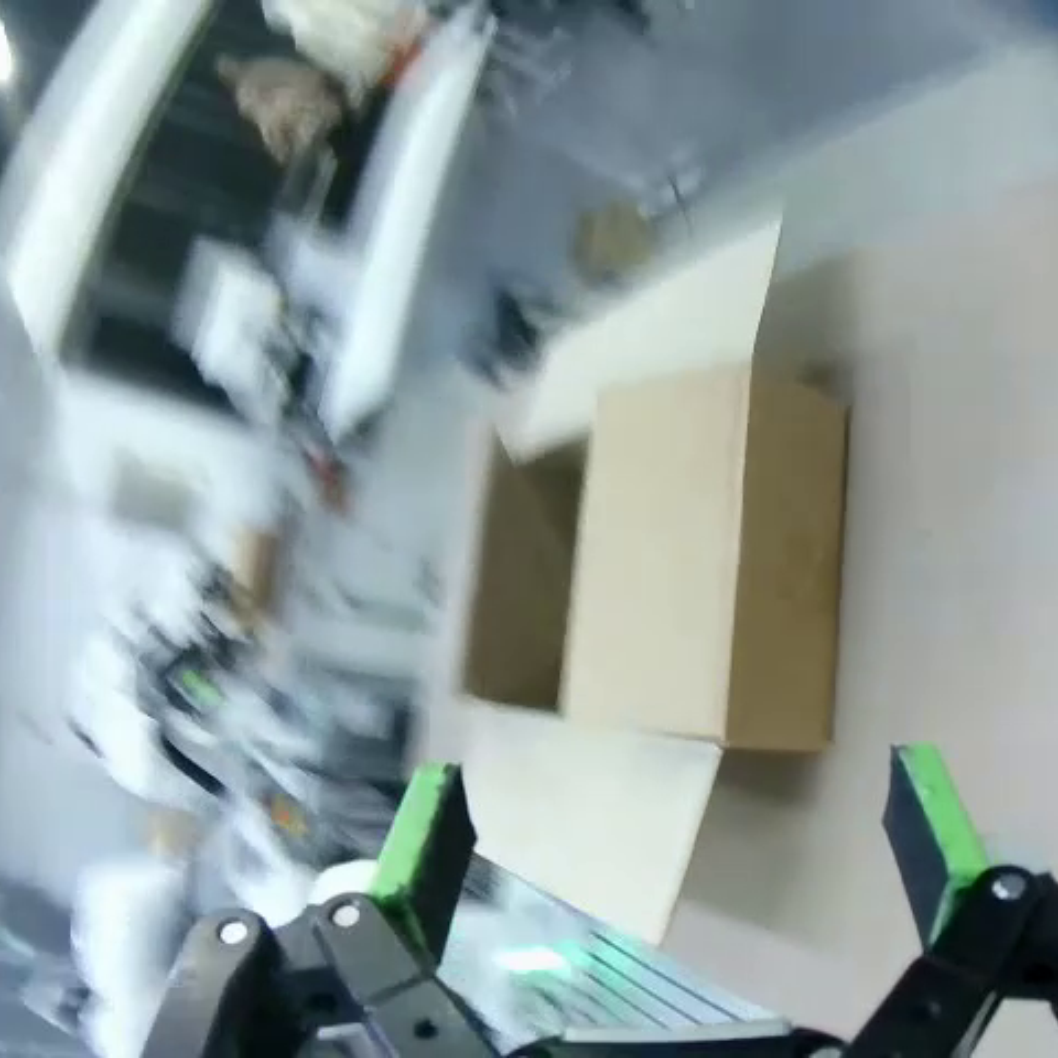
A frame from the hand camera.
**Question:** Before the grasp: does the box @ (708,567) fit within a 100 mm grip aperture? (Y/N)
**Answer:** N.

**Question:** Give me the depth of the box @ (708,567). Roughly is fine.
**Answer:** Maybe 49 cm.

